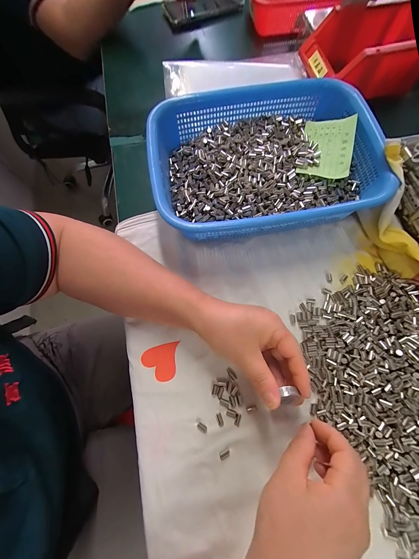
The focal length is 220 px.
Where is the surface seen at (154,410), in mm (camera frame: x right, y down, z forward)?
(-62, 147, 252)

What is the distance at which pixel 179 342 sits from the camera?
0.901 ft

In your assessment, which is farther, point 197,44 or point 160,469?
point 197,44

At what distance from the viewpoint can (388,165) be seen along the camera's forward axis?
0.261 meters

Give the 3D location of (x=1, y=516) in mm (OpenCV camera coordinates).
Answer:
(-153, 175, 166)

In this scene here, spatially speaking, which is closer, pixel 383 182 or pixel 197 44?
pixel 383 182

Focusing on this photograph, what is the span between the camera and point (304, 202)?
0.291 m

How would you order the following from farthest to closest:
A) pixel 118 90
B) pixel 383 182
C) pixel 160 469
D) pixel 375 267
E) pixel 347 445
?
pixel 118 90
pixel 375 267
pixel 383 182
pixel 160 469
pixel 347 445

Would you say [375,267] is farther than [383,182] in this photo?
Yes

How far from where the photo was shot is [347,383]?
25.2cm

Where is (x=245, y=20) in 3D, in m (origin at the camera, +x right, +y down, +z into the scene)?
(0.082, -0.590, 0.513)

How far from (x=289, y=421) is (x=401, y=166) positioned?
1.028ft

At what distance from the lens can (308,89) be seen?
30.8 centimetres

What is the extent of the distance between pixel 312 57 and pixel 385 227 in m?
0.319

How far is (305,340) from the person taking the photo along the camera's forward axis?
0.272 metres

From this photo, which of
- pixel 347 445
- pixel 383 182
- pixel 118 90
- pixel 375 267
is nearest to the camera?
pixel 347 445

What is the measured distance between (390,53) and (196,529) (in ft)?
2.064

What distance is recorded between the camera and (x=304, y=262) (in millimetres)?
303

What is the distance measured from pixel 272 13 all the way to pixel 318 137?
353 mm

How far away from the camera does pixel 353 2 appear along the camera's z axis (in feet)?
1.141

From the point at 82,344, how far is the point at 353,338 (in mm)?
429

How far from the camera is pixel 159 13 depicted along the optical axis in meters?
0.481

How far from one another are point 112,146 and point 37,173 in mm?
895
